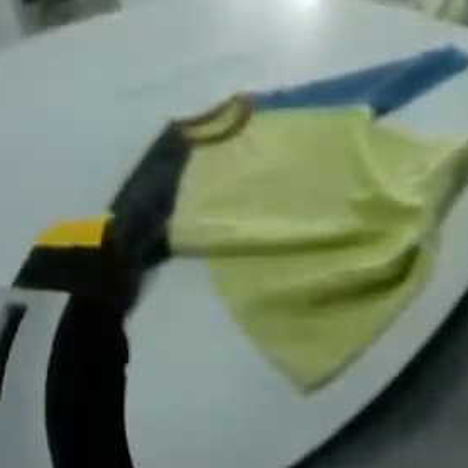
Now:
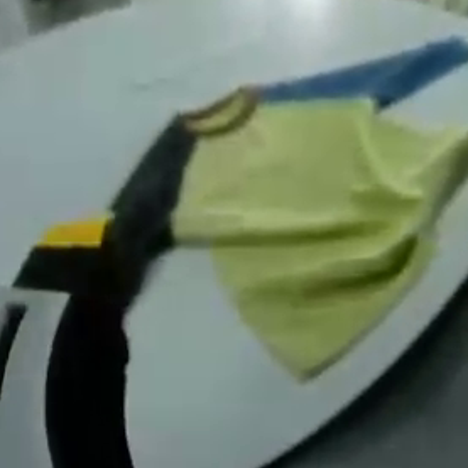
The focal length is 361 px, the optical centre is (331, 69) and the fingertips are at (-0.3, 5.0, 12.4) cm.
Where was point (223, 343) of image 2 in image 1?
[223, 353]
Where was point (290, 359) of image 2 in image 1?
[293, 370]
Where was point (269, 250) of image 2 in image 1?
[269, 260]
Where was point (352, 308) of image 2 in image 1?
[356, 317]
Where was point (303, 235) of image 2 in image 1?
[303, 244]
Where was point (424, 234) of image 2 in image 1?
[427, 242]
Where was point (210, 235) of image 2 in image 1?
[205, 245]
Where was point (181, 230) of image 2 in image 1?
[177, 240]
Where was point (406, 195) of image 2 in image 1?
[407, 203]
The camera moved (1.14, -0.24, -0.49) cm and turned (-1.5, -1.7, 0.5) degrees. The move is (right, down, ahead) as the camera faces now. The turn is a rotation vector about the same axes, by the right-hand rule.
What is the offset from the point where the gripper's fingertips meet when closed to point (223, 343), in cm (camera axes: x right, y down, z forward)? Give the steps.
Match in image 1: (223, 353)
Lens distortion: noticeable, but triangulation still works here
Without the rotation = (223, 353) rotated by (1.5, 1.7, -0.5) degrees = (239, 337)
Parallax in x = 239 - 223 = 16 px
Pixels from centre = 239 - 331 = -92 px
Depth = (focal length × move right - pixels from centre × move ahead) / parallax = (361 × 1.14 - (-92) × (-0.49)) / 16 = (411.54 - 45.08) / 16 = 366.46 / 16 = 22.9 cm
Right of the camera ≈ -9.1 cm
Down from the camera ≈ 23.2 cm
Offset = (right, down, depth) - fingertips = (-9.1, 23.2, 22.9) - (-0.3, 5.0, 12.4) = (-8.8, 18.2, 10.5) cm
Between the fingers? no
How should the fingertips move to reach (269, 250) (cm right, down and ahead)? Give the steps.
Match in image 1: (269, 260)
Lens distortion: noticeable, but triangulation still works here
Without the rotation = (269, 260) rotated by (1.5, 1.7, -0.5) degrees = (282, 248)
Parallax in x = 282 - 269 = 13 px
Pixels from centre = 282 - 331 = -49 px
Depth = (focal length × move right - pixels from centre × move ahead) / parallax = (361 × 1.14 - (-49) × (-0.49)) / 13 = (411.54 - 24.01) / 13 = 387.53 / 13 = 29.8 cm
Right of the camera ≈ -5.7 cm
Down from the camera ≈ 16.7 cm
Offset = (right, down, depth) - fingertips = (-5.7, 16.7, 29.8) - (-0.3, 5.0, 12.4) = (-5.4, 11.7, 17.4) cm
Between the fingers? no
